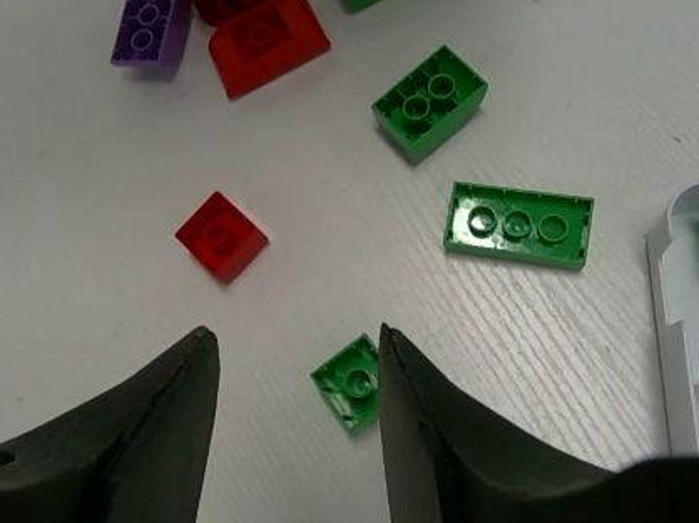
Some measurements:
Locate a small green brick and estimate the distance from the camera (mm). Answer: (x=348, y=381), 295 millimeters
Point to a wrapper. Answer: not in the image
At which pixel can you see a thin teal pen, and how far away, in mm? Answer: not in this picture
